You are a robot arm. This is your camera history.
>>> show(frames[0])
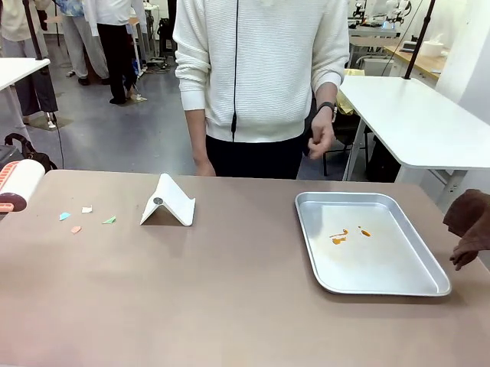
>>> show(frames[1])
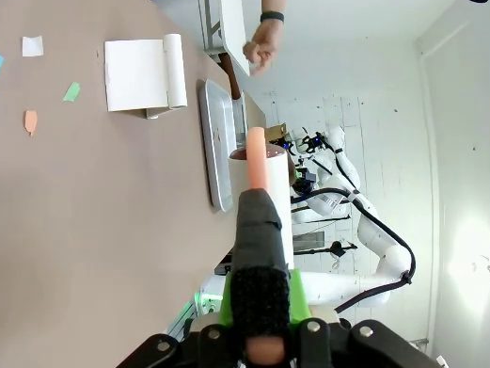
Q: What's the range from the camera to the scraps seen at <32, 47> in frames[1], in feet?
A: 0.9 feet.
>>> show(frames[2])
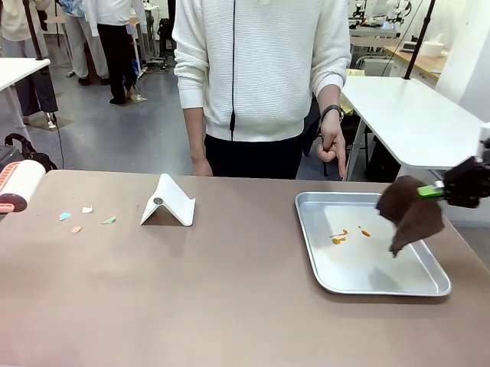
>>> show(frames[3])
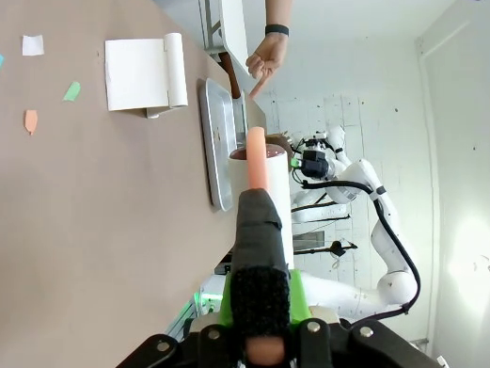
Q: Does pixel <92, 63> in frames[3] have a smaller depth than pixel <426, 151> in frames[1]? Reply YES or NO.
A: YES.
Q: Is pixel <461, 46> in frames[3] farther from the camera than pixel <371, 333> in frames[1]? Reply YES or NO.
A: YES.
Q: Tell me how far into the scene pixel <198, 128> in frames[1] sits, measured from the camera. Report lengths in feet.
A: 2.7 feet.
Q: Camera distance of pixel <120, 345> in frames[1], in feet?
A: 1.3 feet.
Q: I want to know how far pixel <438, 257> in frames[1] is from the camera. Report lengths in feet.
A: 11.6 feet.
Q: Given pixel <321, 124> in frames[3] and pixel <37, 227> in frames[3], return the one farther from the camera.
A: Pixel <321, 124> in frames[3].
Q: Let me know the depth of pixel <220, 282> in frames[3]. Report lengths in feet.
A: 3.8 feet.
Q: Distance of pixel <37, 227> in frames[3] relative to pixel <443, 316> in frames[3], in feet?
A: 13.9 feet.
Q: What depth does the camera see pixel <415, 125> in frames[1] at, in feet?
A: 12.1 feet.
